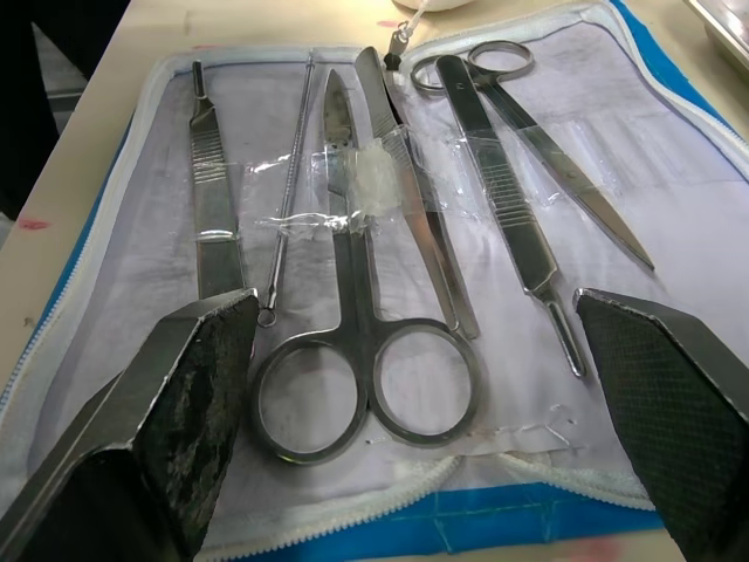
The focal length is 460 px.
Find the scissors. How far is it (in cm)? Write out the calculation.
Location: (363, 336)
Edges: (304, 333), (468, 423)
Apparent size = √((468 - 304)² + (423 - 333)²) = 187 px
Physical size ≈ 3.9 cm
Depth = focal length · physical size / apparent size = 460 · 3.9 / 187 = 9.6 cm
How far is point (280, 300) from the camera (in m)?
0.10
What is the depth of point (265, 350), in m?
0.10
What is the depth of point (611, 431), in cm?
8.4
